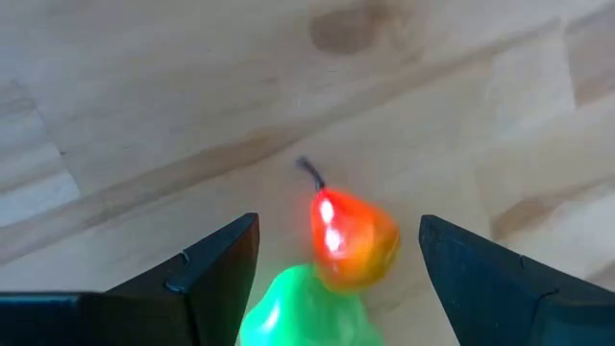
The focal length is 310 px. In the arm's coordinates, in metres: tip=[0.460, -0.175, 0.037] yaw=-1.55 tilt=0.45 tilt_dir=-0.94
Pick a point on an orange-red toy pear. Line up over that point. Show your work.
Orange-red toy pear: at (356, 230)
Spot straight below the gripper: (338, 230)
Error right in the image ≈ 0.002 m
Error up in the image ≈ 0.002 m
Image right, in the arm's axes = (cos(yaw), sin(yaw)) = (cos(-1.55), sin(-1.55)) = (0.021, -1.000)
Image up, in the arm's axes = (-sin(yaw), cos(yaw)) = (1.000, 0.021)
Move = error right * image right + error up * image up = 0.002 * (0.021, -1.000) + 0.002 * (1.000, 0.021) = (0.002, -0.002) m
Target = tip + move = (0.460, -0.175) + (0.002, -0.002) = (0.462, -0.177) m
Length of the move = sqrt(0.002^2 + (-0.002)^2) = 0.003 m
Lined up before the move (within 0.02 m)? 0.003 < 0.02, so yes
